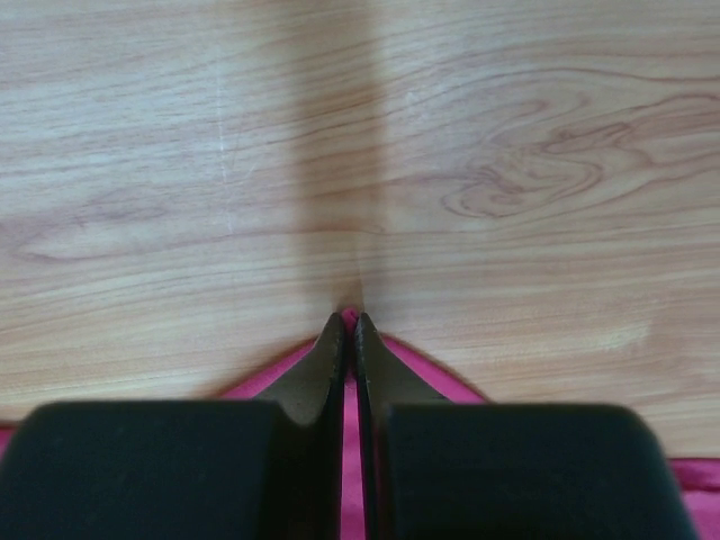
<question>What's the depth of point (298, 243) in this frame? Report lengths in inches. No need to be exact. Format: JSON</question>
<answer>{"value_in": 5}</answer>
<question>Work out how far point (21, 96) is from the camera's viewpoint. Report lengths in inches. No need to be exact. Format: JSON</question>
<answer>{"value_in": 4}</answer>
<question>Is distance camera to point (397, 392) smaller than 8 inches? Format: JSON</question>
<answer>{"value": true}</answer>
<question>Give the depth of point (26, 65) relative to the camera. Report lengths in inches. No need to be exact. Format: JSON</question>
<answer>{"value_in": 4}</answer>
<question>Can you tell how far point (428, 26) is from the camera? Report lengths in inches. No need to be exact. Format: JSON</question>
<answer>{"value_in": 4}</answer>
